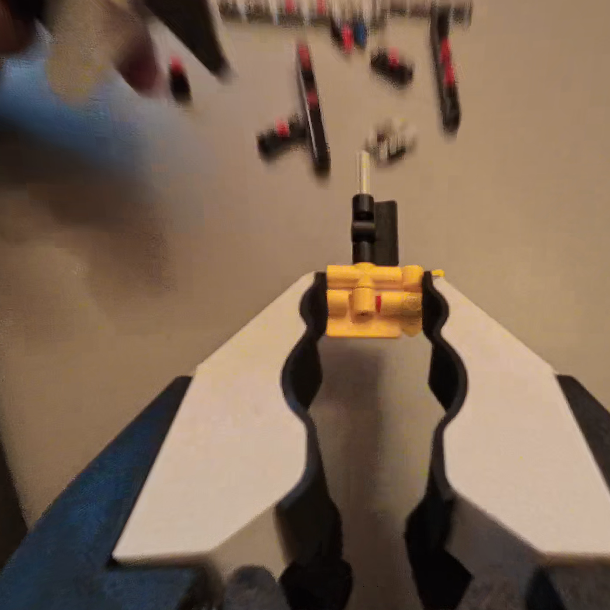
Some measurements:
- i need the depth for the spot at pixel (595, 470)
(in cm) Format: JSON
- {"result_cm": 6.6}
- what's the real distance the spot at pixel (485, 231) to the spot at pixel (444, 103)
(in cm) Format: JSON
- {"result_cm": 7.1}
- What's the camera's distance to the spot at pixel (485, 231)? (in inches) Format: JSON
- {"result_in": 7.9}
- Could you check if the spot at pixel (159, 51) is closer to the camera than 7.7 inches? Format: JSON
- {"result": false}
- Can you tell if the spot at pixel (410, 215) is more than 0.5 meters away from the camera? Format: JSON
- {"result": false}
